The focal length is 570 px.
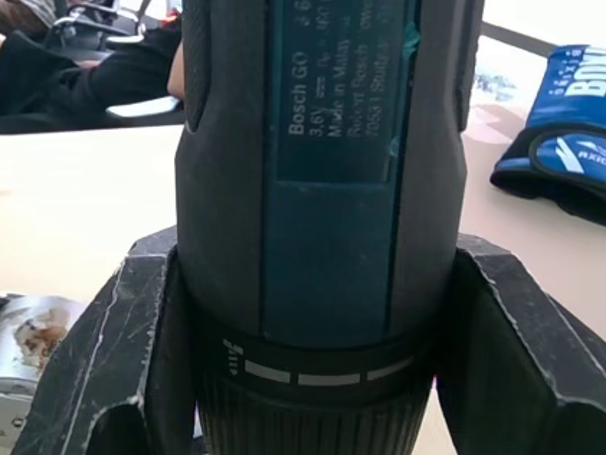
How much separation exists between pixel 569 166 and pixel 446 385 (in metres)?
0.477

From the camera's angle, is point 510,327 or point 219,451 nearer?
point 510,327

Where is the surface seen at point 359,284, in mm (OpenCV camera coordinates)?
(7, 6, 68)

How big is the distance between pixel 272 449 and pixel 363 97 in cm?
5.1

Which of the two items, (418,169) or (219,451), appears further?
(219,451)

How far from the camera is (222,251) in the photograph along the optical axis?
0.225 ft

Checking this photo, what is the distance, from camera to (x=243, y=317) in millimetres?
71

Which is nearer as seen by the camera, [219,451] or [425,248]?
[425,248]

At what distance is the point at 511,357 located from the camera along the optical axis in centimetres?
6.6

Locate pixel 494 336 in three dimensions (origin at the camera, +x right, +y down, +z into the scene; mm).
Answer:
(22, 12, 69)

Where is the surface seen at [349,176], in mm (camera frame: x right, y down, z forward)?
(5, -6, 62)

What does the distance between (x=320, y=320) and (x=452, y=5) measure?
3.8cm

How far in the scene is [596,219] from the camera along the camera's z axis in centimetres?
50.4

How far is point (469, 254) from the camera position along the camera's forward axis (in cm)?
7.8

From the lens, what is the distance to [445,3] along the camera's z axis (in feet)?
0.191

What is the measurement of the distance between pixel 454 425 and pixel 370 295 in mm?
27

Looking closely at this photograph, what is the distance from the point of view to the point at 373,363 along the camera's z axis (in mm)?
74

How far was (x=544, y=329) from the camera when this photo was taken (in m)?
0.066

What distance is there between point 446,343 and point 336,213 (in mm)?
31

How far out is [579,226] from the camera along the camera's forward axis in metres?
0.499
